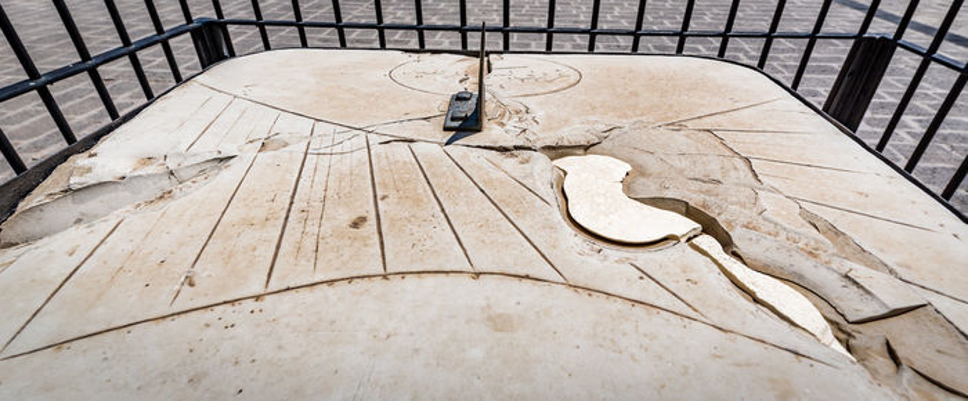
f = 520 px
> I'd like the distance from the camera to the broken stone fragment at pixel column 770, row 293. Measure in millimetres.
598 mm
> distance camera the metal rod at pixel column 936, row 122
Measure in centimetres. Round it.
93 cm
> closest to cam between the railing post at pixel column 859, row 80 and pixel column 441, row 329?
pixel column 441, row 329
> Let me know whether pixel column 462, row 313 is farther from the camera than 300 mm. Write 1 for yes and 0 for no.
1
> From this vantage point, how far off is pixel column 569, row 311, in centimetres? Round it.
56 cm
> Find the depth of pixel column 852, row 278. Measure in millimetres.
607 mm
